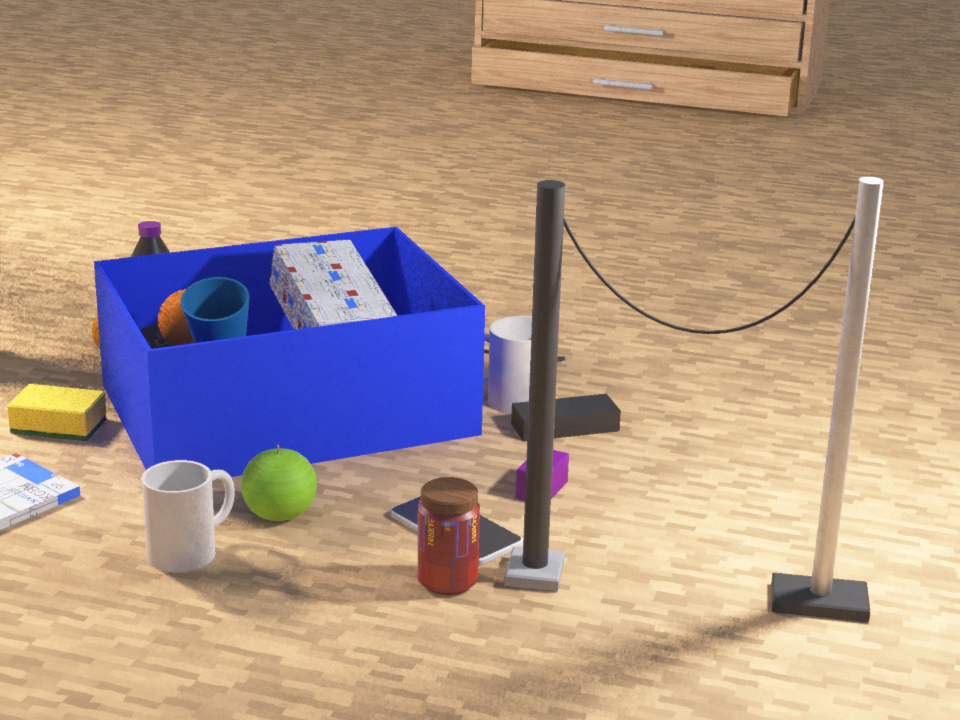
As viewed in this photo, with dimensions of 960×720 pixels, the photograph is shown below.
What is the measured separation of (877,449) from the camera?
200.3cm

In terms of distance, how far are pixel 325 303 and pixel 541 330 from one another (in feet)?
1.455

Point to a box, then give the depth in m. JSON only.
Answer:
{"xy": [325, 284], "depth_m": 1.995}

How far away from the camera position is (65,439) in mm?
1977

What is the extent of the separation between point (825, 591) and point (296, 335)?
0.644m

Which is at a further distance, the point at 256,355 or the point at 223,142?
the point at 223,142

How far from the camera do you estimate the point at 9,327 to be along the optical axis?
2287mm

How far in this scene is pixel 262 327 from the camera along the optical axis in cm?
217.0

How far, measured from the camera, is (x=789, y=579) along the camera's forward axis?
1692 mm

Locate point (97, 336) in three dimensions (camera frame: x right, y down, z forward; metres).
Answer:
(-0.503, -0.031, 2.174)

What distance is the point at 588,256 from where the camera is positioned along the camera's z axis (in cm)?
260.3

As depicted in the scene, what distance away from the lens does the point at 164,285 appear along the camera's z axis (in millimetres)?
2094

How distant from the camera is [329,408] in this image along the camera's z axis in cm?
191.5

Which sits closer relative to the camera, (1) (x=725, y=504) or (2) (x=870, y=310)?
(1) (x=725, y=504)

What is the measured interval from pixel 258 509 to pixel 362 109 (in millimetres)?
1727

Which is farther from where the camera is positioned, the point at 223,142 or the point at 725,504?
the point at 223,142

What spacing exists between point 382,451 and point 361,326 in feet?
0.546

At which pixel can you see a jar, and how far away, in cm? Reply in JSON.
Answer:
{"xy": [448, 535], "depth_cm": 164.3}

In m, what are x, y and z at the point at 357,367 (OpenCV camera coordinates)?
(-0.141, 0.009, 1.909)
